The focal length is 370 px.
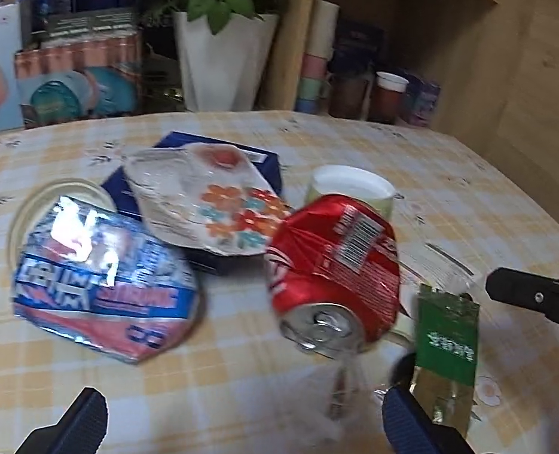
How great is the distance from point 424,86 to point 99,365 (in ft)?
2.746

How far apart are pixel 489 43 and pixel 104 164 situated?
2.518ft

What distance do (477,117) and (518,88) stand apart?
0.139m

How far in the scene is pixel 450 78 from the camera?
29.47 inches

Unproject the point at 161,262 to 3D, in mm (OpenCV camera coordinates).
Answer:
(-72, 21, 216)

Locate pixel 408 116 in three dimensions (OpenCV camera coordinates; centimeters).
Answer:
(30.8, -26.8, 81.5)

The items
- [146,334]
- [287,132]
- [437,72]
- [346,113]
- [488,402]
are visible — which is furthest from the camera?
[437,72]

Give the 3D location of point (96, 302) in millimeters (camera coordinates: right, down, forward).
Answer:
(-107, 42, 193)

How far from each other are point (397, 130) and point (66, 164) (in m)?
0.568

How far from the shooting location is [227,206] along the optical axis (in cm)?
25.4

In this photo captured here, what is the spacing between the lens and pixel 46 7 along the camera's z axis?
0.507 m

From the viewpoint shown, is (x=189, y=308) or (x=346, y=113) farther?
(x=346, y=113)

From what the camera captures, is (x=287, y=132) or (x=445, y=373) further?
(x=287, y=132)

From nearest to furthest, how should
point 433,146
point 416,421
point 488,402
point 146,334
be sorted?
point 416,421 → point 146,334 → point 488,402 → point 433,146

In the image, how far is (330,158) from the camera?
1.557 ft

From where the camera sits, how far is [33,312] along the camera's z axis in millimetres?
174

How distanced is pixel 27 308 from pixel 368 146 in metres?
0.497

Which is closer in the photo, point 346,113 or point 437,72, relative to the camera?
point 346,113

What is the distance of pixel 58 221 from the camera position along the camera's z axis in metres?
0.208

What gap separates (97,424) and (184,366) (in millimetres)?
115

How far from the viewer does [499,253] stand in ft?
1.243

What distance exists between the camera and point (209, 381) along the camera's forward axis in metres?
0.193

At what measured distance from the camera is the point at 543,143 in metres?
0.643
